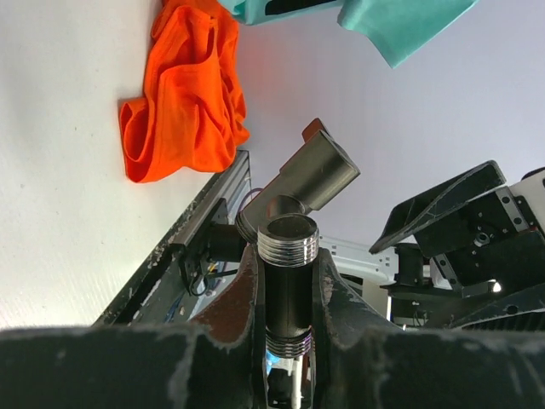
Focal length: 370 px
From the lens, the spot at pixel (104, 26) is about 34.2 cm away.
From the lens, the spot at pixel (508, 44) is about 65.7 cm away.
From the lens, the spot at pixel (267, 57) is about 75.5 cm away.
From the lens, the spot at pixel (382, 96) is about 74.9 cm away.
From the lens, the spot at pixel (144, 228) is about 43.6 cm away.
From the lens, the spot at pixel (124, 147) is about 37.8 cm away.
